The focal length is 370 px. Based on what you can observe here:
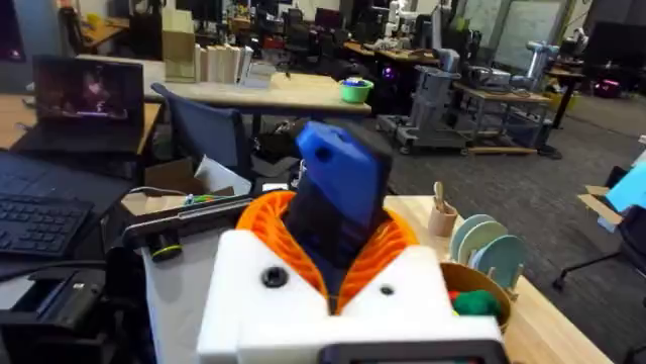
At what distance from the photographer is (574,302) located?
2124 millimetres

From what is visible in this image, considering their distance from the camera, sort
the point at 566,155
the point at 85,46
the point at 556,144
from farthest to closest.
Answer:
the point at 556,144 > the point at 566,155 > the point at 85,46

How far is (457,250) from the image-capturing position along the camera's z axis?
72.0 cm

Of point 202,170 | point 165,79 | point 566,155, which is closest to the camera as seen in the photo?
point 202,170

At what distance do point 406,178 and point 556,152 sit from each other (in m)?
2.598

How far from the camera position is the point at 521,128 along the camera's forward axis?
15.234ft

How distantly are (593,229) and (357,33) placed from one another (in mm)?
3566

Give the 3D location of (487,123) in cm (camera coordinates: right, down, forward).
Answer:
(204.3, -67.7, 473.5)

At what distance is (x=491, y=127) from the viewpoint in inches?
183.72

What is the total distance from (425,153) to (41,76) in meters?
3.525

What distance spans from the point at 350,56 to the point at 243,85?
2.713m

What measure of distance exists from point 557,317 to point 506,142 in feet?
14.414

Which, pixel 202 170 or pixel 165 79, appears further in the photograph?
pixel 165 79

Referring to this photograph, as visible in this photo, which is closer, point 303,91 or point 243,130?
point 243,130

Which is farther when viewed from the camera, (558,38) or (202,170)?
(558,38)

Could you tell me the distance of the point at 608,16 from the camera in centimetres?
553.0

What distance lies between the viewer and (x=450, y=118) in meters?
4.628

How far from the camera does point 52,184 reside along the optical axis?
743 millimetres

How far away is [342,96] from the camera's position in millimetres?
2418

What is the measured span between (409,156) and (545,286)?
1.978 meters

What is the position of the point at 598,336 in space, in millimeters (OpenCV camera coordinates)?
(1401, 827, 1910)

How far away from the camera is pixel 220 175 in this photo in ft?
3.722

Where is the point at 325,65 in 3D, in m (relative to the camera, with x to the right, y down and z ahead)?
(-0.023, -1.271, 4.213)
